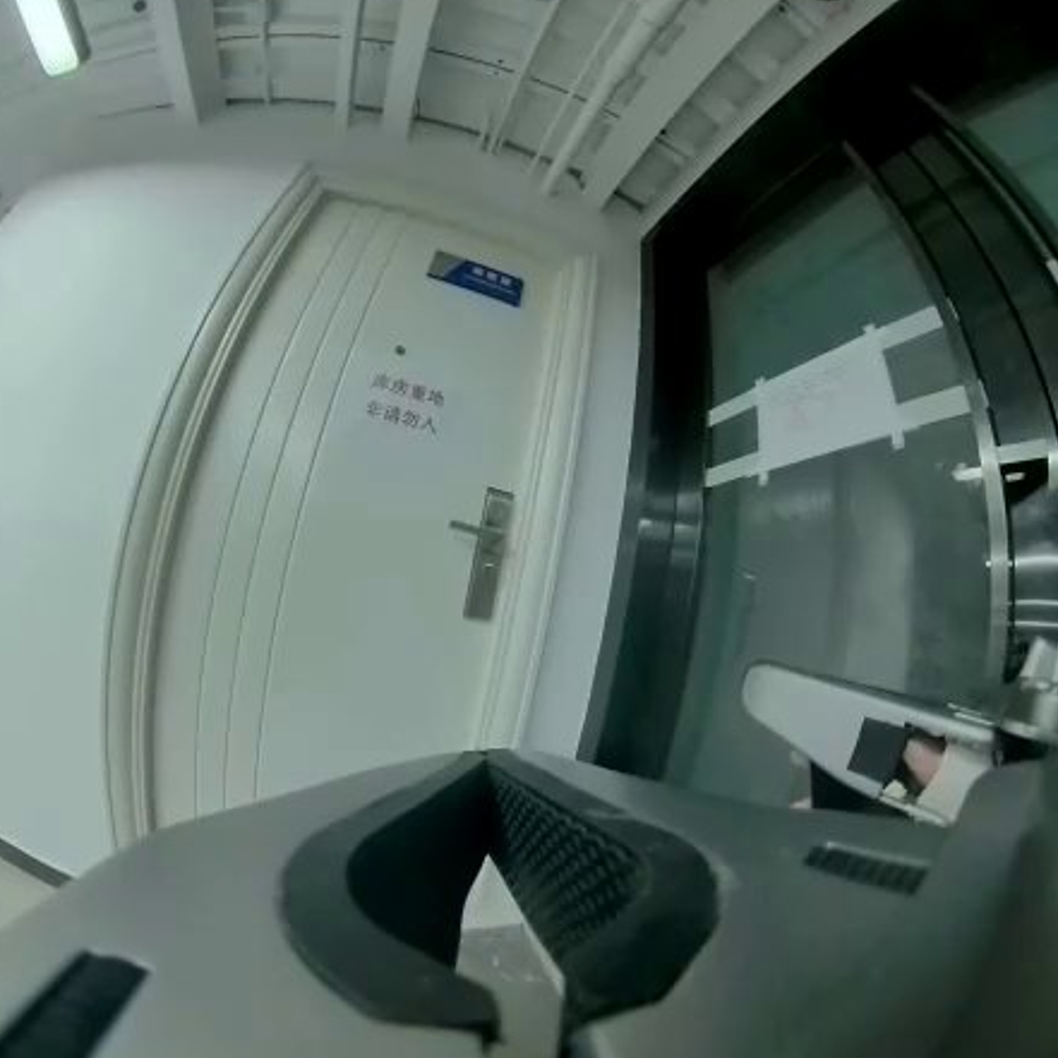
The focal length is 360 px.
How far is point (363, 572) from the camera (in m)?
0.840
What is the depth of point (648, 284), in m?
0.974
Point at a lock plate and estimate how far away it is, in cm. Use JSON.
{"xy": [483, 552], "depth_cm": 90.3}
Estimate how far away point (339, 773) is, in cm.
82.7
